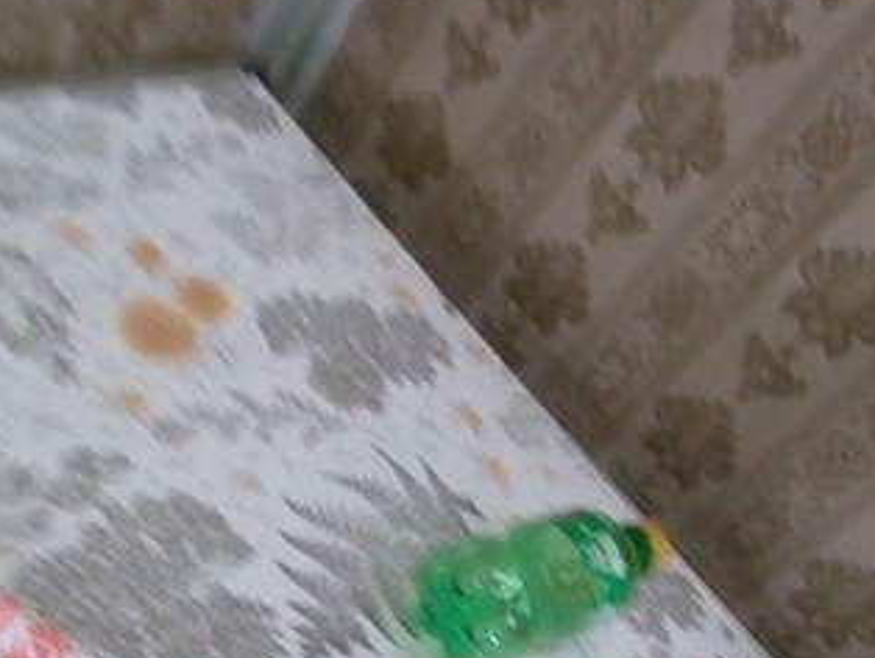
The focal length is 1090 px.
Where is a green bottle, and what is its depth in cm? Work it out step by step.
Position in the image: (502, 598)
Edges: (521, 524), (559, 640)
Span in the image = sqrt((559 - 521)**2 + (640 - 524)**2) = 122 px
Real span ~ 5.8 cm
Distance = focal length * real span / span in the image = 1090 * 5.8 / 122 = 51.8 cm
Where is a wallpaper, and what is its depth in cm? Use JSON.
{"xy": [868, 154], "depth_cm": 58.9}
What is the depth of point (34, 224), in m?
0.544
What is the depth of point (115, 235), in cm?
57.1
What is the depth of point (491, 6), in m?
0.686
